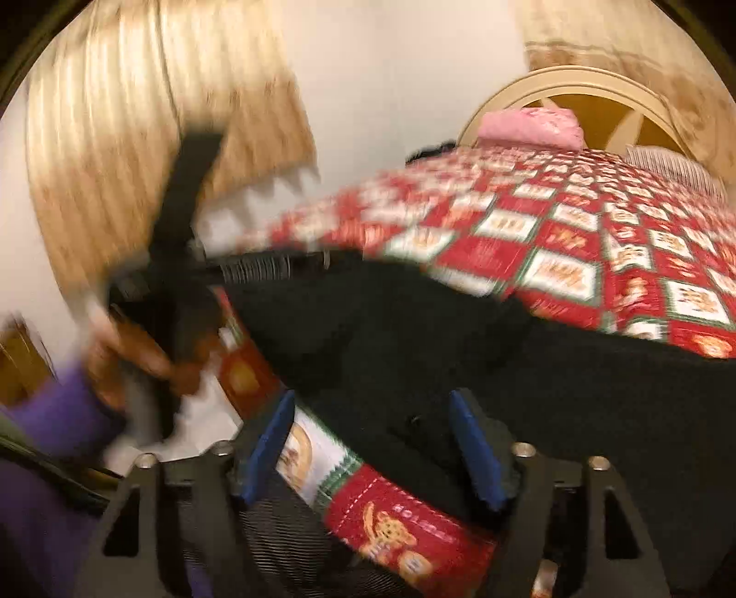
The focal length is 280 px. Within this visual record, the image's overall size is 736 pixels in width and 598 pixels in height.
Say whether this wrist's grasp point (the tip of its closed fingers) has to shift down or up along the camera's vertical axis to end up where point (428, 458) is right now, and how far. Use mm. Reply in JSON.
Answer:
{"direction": "down", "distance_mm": 41}

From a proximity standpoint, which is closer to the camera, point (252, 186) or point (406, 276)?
point (406, 276)

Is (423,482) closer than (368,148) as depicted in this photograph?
Yes

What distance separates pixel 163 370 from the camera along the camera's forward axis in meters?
0.13

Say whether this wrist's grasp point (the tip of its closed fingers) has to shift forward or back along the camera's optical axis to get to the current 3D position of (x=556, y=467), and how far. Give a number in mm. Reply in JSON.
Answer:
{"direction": "back", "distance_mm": 67}

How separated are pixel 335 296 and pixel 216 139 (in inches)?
7.24

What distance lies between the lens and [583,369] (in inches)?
5.67

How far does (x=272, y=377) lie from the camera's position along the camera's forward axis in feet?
0.73

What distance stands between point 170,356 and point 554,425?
0.23m

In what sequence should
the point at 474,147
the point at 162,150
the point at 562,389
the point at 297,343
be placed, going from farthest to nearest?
the point at 474,147
the point at 162,150
the point at 297,343
the point at 562,389

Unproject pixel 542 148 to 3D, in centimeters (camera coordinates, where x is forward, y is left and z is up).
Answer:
(100.8, -82.7, 81.5)

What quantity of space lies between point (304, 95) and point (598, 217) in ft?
5.60

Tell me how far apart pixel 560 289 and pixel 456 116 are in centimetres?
198.1

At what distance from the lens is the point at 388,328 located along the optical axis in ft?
0.74

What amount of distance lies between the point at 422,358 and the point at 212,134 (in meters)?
0.20

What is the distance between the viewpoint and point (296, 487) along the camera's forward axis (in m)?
0.14

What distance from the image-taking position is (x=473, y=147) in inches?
48.83

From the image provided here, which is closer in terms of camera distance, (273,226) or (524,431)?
(524,431)

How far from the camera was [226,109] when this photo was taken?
979 millimetres

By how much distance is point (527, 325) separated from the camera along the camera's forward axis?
0.19 m

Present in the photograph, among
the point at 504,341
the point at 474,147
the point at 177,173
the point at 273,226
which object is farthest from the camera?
the point at 474,147

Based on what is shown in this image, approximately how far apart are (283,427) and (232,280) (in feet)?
0.26

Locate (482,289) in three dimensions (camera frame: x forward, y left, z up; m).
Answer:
(0.248, -0.103, 0.025)

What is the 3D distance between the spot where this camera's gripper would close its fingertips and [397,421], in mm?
43

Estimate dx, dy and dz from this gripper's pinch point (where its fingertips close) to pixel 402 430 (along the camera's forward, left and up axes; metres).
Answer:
(0.025, -0.017, -0.029)

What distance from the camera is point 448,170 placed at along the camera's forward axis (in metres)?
0.78

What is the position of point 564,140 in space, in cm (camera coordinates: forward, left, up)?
(91.6, -92.4, 84.6)
